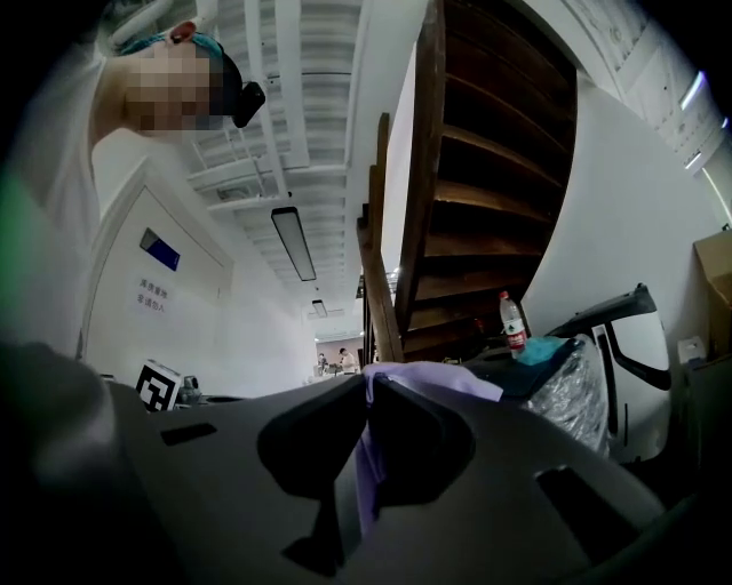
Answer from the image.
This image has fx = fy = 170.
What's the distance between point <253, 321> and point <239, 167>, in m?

1.44

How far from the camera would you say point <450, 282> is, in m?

1.05

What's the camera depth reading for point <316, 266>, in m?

2.54

